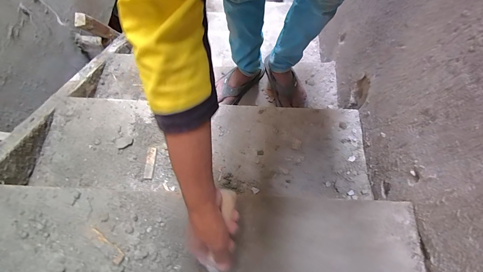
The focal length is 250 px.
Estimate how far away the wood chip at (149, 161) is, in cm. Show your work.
Edges: (153, 147), (147, 179)
True size ~ 8.7 cm
Size in pixels = sqrt((153 - 147)**2 + (179 - 147)**2) = 33 px
Distance from the camera = focal length * true size / size in pixels = 250 * 8.7 / 33 = 65.9 cm
